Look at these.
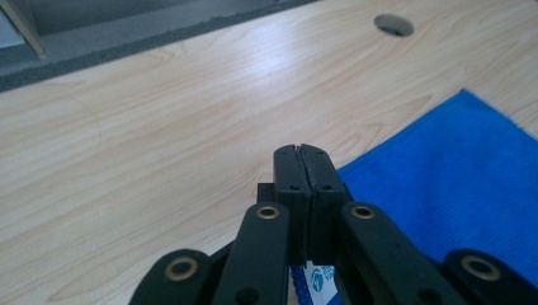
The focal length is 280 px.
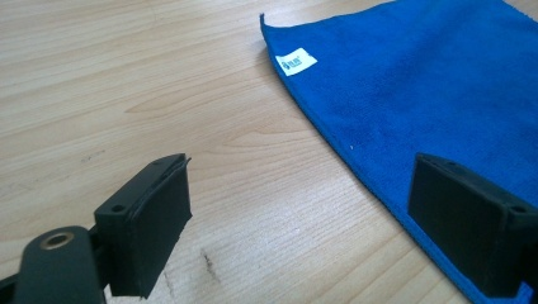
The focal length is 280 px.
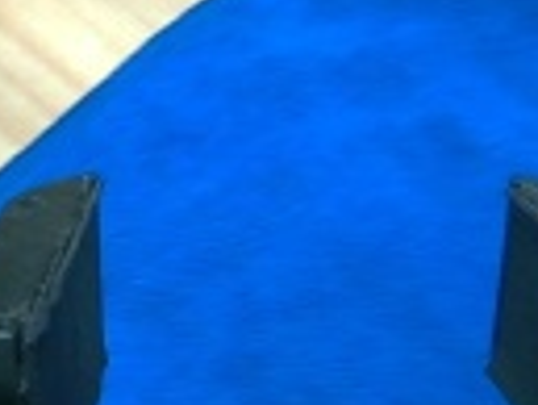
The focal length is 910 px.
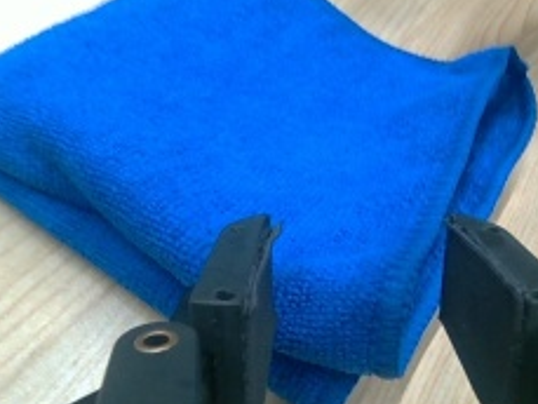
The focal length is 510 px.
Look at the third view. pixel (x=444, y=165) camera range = 19.9 centimeters
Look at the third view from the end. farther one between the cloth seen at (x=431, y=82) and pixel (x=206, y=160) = The cloth seen at (x=431, y=82)
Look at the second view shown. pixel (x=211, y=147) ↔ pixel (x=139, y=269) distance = 11.6 centimeters
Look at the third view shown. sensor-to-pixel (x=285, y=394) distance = 17.4 centimeters
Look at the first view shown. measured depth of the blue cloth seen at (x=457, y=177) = 20.9 centimeters
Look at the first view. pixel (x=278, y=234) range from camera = 6.4 centimeters
